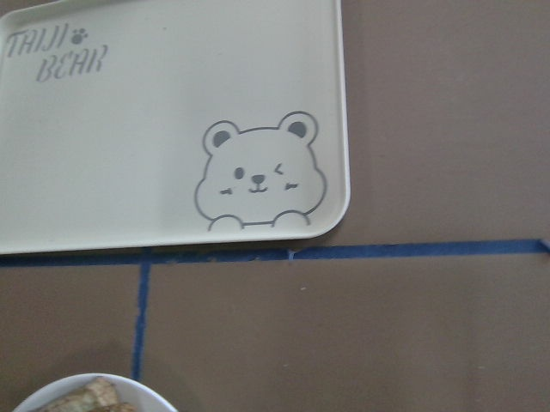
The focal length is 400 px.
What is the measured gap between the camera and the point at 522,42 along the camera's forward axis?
33.1 centimetres

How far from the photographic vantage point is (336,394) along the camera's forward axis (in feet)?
0.967

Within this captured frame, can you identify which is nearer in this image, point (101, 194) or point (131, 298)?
point (131, 298)

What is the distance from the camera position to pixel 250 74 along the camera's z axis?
1.191ft

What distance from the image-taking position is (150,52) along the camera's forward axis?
1.264 ft

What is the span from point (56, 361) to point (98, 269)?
0.082m

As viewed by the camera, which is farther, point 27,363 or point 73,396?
point 27,363

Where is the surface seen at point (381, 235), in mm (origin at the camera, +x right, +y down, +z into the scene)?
(84, 24, 315)

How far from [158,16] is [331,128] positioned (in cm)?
21.1

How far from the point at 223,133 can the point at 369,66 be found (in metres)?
0.141

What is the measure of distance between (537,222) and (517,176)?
0.038 m

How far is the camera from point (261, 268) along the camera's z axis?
0.324 m

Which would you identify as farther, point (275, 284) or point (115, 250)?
point (115, 250)

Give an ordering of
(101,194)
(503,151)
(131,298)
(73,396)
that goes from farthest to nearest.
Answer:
1. (101,194)
2. (131,298)
3. (503,151)
4. (73,396)

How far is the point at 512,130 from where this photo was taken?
317 millimetres

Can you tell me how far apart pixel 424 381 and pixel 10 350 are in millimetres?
341

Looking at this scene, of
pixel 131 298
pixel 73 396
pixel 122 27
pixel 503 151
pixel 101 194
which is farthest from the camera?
pixel 122 27

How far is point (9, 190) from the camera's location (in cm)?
37.5

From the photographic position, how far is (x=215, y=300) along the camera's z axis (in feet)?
1.062

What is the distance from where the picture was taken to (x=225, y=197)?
34.0 centimetres

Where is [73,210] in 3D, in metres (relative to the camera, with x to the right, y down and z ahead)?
(-0.184, 0.005, 0.360)

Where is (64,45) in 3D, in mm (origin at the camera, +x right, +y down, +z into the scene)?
(-216, -163, 404)

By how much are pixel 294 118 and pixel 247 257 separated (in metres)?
0.127
